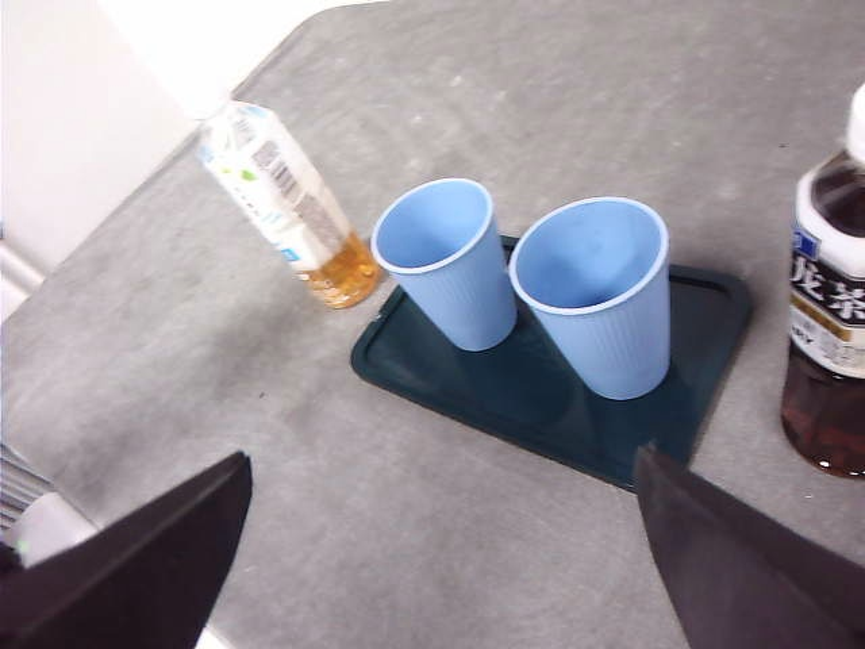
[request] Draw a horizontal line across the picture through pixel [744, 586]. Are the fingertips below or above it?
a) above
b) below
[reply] a
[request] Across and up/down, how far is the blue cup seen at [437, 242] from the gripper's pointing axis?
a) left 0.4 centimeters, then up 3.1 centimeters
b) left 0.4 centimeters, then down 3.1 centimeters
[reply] b
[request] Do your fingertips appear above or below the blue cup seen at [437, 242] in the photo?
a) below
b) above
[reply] a
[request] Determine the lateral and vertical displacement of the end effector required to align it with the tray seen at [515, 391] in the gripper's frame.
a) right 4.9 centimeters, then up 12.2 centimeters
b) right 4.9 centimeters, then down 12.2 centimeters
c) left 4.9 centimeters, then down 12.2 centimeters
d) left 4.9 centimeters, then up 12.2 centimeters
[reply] b
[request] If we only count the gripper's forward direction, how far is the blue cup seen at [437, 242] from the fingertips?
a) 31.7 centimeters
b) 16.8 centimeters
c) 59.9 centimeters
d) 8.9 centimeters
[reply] a
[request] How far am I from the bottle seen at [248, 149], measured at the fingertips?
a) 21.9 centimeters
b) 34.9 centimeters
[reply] b
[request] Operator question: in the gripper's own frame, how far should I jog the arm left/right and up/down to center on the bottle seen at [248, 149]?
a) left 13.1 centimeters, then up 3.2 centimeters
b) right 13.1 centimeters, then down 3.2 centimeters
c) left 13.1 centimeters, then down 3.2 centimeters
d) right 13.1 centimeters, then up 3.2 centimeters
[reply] a
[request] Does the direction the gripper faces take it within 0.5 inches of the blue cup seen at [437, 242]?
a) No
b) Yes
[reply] a
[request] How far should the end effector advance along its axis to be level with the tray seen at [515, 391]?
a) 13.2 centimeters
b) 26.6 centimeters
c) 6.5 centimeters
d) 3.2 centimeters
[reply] b
